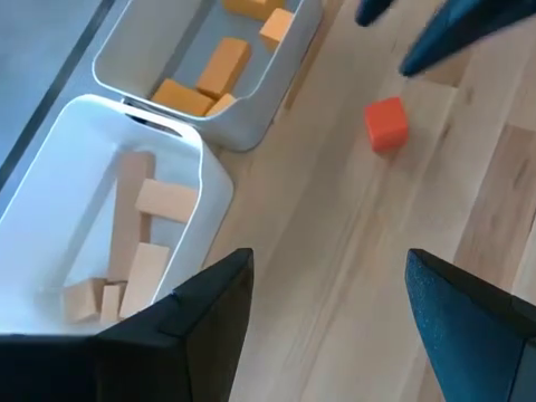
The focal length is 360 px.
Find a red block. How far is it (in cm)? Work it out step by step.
Pixel: (385, 117)
Endpoints: (381, 101), (393, 147)
Apparent span = √((393 − 381)² + (147 − 101)²) = 48 px
True span ≈ 4.0 cm
Distance from the camera = focal length × true span / apparent span = 360 × 4.0 / 48 = 30.0 cm
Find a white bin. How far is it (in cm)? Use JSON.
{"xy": [168, 34], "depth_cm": 35.7}
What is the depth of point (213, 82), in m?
0.348
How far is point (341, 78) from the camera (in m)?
0.342
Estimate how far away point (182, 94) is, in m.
0.351
